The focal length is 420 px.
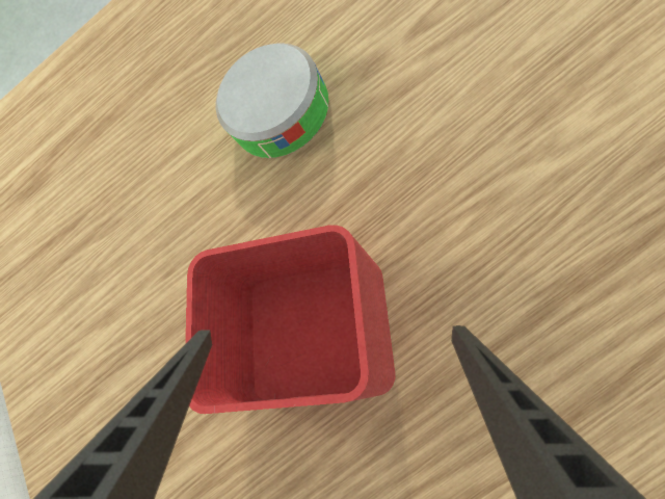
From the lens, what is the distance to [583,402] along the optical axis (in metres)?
0.22

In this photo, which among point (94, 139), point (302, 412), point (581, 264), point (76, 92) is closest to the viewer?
point (581, 264)

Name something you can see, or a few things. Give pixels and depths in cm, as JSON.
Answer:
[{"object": "bin", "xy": [289, 322], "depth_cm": 28.6}, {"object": "can", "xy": [272, 100], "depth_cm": 30.5}]

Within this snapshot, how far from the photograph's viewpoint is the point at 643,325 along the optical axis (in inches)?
8.87

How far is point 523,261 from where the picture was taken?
0.25 metres

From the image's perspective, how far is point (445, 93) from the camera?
0.30 metres

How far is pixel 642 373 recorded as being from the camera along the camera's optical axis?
8.65 inches

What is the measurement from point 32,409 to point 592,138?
459 mm

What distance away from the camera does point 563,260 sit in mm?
247

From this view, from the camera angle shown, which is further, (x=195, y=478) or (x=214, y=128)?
(x=214, y=128)

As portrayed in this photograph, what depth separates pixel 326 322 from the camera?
0.912 ft

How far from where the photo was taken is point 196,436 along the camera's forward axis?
28.7 cm

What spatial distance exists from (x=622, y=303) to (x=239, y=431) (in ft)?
0.81

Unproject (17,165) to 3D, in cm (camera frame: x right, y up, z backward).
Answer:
(-32.7, 8.7, -43.2)

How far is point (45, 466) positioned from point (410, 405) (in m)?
0.28

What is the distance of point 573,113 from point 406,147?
10.8 centimetres

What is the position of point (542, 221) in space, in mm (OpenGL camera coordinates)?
(130, 17, -256)

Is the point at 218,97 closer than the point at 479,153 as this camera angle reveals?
No
